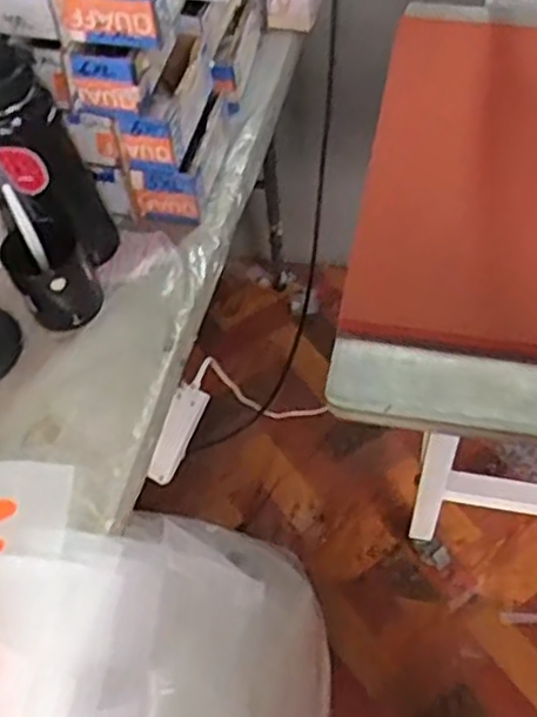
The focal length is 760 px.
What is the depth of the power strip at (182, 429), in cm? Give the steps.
Edge pixels: (196, 386), (154, 482)
True size: about 12.4 cm
Size in pixels = sqrt((196 - 154)^2 + (482 - 386)^2) = 105 px
Distance from the camera = focal length * true size / size in pixels = 760 * 12.4 / 105 = 89.8 cm
